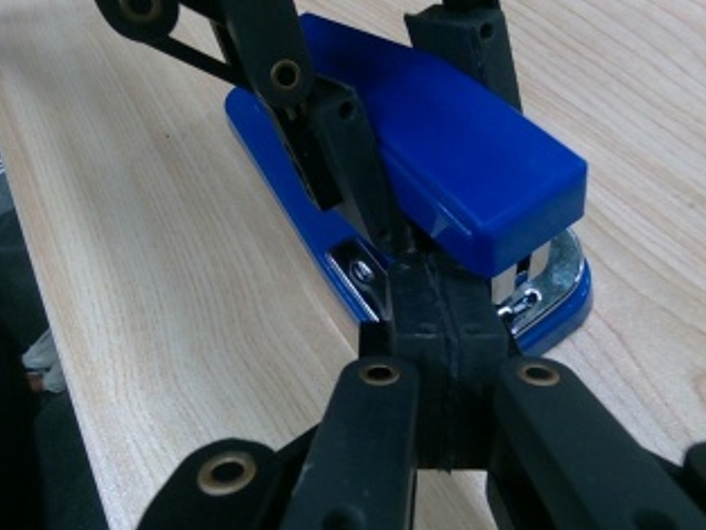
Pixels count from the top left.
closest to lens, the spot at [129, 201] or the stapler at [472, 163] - The stapler at [472, 163]
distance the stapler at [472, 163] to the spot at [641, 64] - 0.127 m
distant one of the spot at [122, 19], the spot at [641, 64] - The spot at [641, 64]
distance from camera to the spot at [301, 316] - 0.138 m
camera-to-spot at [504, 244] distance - 0.077 m
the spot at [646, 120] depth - 0.151 m
